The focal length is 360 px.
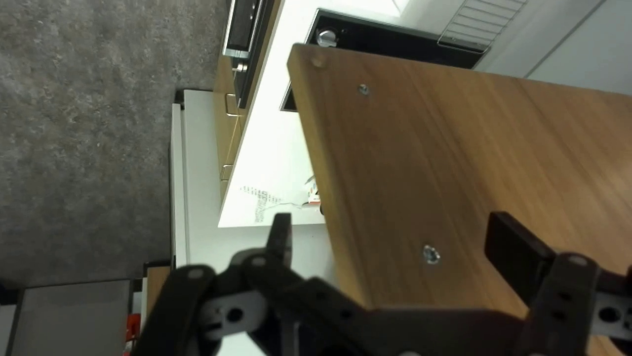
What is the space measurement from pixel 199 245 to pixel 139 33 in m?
1.05

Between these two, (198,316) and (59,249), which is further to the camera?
(59,249)

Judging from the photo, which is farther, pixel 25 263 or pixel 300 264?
pixel 25 263

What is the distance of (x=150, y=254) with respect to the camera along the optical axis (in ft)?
12.33

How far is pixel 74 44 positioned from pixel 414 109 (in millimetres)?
2003

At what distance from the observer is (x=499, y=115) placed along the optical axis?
0.26m

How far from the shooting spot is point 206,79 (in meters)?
2.03

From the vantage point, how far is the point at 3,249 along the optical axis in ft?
10.06

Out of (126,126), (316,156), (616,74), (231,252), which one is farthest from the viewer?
(126,126)

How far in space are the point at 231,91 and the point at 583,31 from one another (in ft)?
3.66

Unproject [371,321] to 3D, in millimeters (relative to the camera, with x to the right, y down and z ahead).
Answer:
(12, 33, 82)

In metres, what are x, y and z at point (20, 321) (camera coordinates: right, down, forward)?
(-2.984, 1.442, 3.650)

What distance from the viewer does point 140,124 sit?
7.315 ft

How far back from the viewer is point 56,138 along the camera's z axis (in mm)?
2173

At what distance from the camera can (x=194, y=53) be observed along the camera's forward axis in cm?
187.7

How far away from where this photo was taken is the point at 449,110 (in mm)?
239

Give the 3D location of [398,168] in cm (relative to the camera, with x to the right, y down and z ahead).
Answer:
(4.3, -0.5, 19.2)

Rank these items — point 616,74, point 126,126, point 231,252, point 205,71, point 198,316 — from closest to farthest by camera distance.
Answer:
point 198,316 < point 616,74 < point 231,252 < point 205,71 < point 126,126

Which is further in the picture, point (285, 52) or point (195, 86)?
point (195, 86)

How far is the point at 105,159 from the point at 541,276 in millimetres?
2754

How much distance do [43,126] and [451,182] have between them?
2.52 meters

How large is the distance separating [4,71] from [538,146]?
7.513ft

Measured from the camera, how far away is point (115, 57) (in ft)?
5.93
